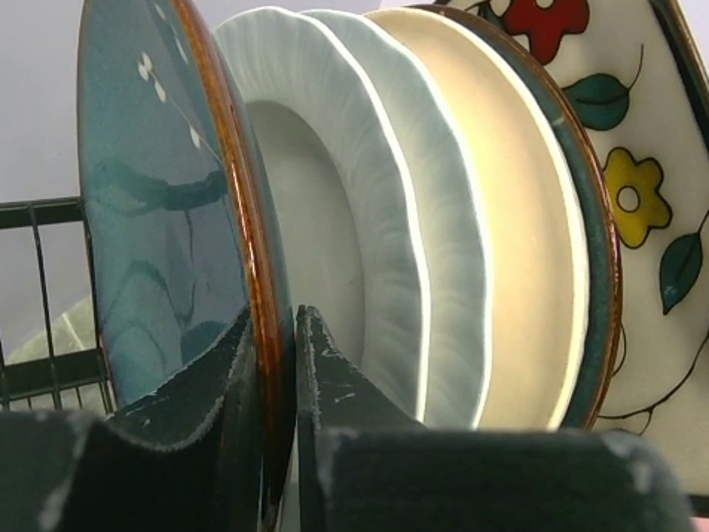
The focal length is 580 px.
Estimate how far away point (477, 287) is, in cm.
15.1
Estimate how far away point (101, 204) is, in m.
0.258
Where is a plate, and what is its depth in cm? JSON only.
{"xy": [454, 228], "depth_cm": 15.4}
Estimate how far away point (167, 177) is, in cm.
20.7
